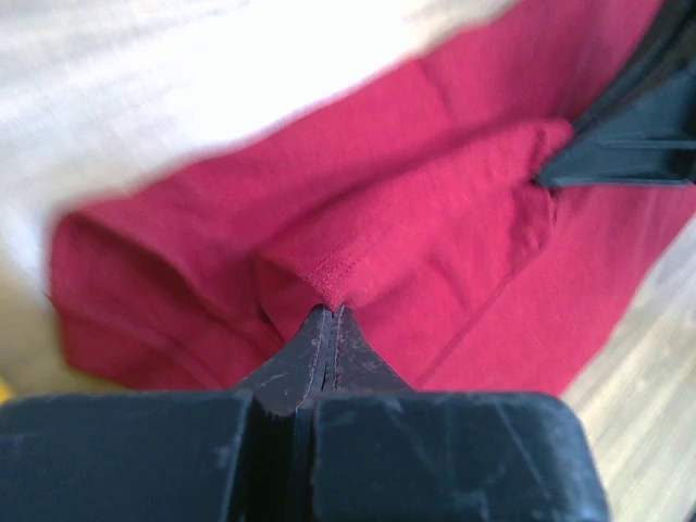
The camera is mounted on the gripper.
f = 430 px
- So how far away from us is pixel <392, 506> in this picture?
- 0.03 metres
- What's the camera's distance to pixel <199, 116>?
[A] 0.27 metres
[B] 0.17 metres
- B
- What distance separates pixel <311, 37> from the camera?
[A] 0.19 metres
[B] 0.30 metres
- A
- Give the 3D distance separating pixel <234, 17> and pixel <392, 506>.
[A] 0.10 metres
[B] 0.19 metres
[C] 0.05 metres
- B
